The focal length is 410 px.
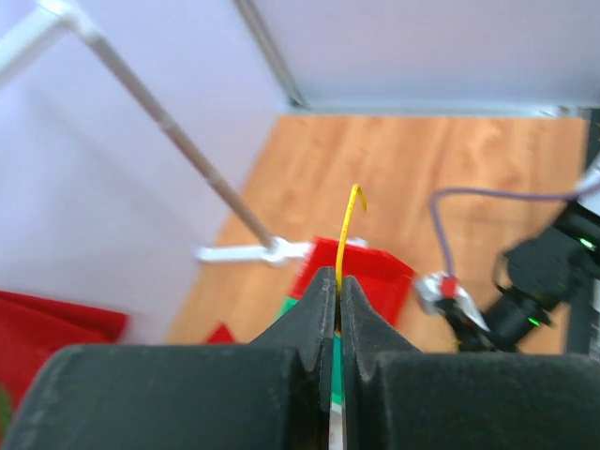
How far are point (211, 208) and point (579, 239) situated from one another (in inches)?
28.35

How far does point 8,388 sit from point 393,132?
77.5 cm

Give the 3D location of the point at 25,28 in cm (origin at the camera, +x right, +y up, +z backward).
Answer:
(-26.3, 18.9, -41.6)

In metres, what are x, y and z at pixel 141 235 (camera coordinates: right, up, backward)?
(-0.292, -0.020, -0.781)

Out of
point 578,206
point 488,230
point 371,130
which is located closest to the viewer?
point 578,206

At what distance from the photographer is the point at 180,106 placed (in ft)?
2.677

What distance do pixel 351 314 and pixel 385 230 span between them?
2.256ft

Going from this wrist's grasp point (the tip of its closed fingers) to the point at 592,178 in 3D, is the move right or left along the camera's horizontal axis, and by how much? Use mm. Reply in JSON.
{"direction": "right", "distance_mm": 279}

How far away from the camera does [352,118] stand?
0.966 meters

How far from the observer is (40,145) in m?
0.624

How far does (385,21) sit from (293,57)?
26.3 cm

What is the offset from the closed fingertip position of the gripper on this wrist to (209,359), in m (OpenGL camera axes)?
(-0.022, 0.009, 0.114)

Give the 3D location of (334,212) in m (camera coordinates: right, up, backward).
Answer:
(0.073, 0.026, -0.842)

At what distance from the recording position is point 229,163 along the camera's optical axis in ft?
3.118

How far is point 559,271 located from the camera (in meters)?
0.359

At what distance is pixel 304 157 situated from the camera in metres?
0.965

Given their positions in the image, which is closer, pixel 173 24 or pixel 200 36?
pixel 173 24

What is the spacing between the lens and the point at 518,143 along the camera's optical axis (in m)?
0.743

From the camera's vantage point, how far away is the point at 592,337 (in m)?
0.534

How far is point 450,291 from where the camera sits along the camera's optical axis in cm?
42.3

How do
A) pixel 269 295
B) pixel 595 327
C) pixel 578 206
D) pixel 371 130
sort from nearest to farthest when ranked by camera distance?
pixel 578 206 → pixel 595 327 → pixel 269 295 → pixel 371 130

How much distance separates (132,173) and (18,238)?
205 mm

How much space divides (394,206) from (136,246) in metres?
0.491

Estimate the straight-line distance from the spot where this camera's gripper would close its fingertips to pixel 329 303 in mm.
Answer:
41

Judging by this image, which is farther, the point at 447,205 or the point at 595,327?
the point at 447,205

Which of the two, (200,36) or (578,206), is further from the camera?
(200,36)

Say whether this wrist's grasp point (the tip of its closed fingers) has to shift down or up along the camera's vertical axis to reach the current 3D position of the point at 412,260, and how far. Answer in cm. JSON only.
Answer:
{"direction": "down", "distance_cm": 4.3}
